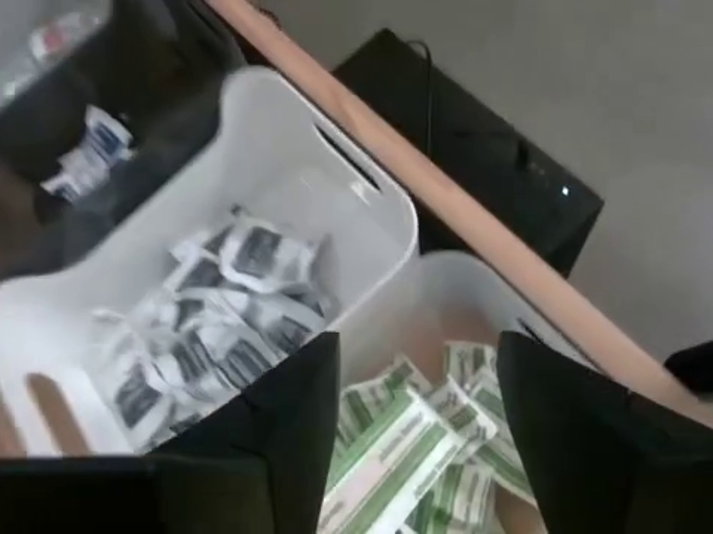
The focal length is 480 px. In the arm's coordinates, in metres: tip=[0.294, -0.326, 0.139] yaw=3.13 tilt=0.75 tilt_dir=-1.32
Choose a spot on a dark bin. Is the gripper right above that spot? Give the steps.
Dark bin: pixel (144, 71)
Going straight down, the gripper lands at: (465, 398)
Gap right in the image ≈ -0.219 m
Gap up in the image ≈ 0.238 m
Image right, in the arm's axes = (cos(yaw), sin(yaw)) = (cos(3.13), sin(3.13)) = (-1.000, 0.012)
Image up, in the arm's axes = (-sin(yaw), cos(yaw)) = (-0.012, -1.000)
Move = gap right × image right + gap up × image up = -0.219 × (-1.000, 0.012) + 0.238 × (-0.012, -1.000) = (0.216, -0.241) m
New position = tip + move = (0.294, -0.326) + (0.216, -0.241) = (0.510, -0.567) m
Length of the move = √(0.216² + (-0.241)²) = 0.324 m
Lined up (within 0.02 m)? 0.324 ≥ 0.02, so no
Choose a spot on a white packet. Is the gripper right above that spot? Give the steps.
White packet: pixel (389, 467)
Going straight down, the gripper lands at: (465, 398)
Gap right in the image ≈ -0.031 m
Gap up in the image ≈ -0.029 m
Image right, in the arm's axes = (cos(yaw), sin(yaw)) = (cos(3.13), sin(3.13)) = (-1.000, 0.012)
Image up, in the arm's axes = (-sin(yaw), cos(yaw)) = (-0.012, -1.000)
Move = gap right × image right + gap up × image up = -0.031 × (-1.000, 0.012) + (-0.029) × (-0.012, -1.000) = (0.031, 0.029) m
New position = tip + move = (0.294, -0.326) + (0.031, 0.029) = (0.325, -0.297) m
Length of the move = √(0.031² + 0.029²) = 0.042 m
Lined up (within 0.02 m)? 0.042 ≥ 0.02, so no
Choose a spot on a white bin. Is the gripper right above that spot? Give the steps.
White bin: pixel (274, 168)
Going straight down, the gripper lands at: (465, 398)
Gap right in the image ≈ -0.109 m
Gap up in the image ≈ 0.142 m
Image right, in the arm's axes = (cos(yaw), sin(yaw)) = (cos(3.13), sin(3.13)) = (-1.000, 0.012)
Image up, in the arm's axes = (-sin(yaw), cos(yaw)) = (-0.012, -1.000)
Move = gap right × image right + gap up × image up = -0.109 × (-1.000, 0.012) + 0.142 × (-0.012, -1.000) = (0.107, -0.143) m
New position = tip + move = (0.294, -0.326) + (0.107, -0.143) = (0.401, -0.469) m
Length of the move = √(0.107² + (-0.143)²) = 0.179 m
Lined up (within 0.02 m)? 0.179 ≥ 0.02, so no
